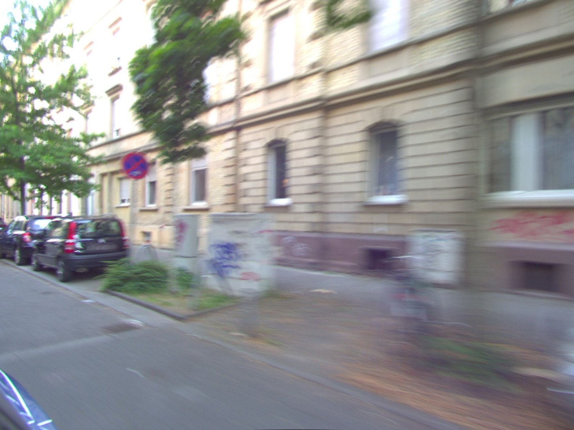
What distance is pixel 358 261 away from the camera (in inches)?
333

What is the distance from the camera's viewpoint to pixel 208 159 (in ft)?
41.1

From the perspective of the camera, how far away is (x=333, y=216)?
9113mm

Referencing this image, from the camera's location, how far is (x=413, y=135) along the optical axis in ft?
25.1

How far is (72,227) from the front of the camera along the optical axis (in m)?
8.51

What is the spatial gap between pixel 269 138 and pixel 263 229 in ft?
15.0

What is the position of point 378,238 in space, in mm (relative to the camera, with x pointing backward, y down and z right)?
(-8089, 516, 2082)

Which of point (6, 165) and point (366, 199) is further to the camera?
point (6, 165)

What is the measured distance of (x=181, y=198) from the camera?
13832mm

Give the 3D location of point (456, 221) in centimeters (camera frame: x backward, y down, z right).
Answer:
(-701, 14, 337)

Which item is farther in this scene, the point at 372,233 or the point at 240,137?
the point at 240,137

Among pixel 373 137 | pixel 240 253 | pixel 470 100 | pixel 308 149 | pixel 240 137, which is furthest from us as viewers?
pixel 240 137

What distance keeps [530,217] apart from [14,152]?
16.8 meters

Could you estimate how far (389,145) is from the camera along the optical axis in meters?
8.75

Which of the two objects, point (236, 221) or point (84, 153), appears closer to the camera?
point (236, 221)

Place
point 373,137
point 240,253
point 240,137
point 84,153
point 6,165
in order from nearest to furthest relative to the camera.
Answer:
point 240,253
point 373,137
point 240,137
point 6,165
point 84,153

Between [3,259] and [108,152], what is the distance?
817 centimetres

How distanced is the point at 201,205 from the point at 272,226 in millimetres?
6487

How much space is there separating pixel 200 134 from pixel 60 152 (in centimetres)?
957

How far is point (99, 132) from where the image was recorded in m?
18.9

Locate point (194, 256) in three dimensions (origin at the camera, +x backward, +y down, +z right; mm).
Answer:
(-8327, 926, -2122)

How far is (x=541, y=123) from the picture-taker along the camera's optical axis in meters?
6.52

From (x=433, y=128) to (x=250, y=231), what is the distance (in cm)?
431
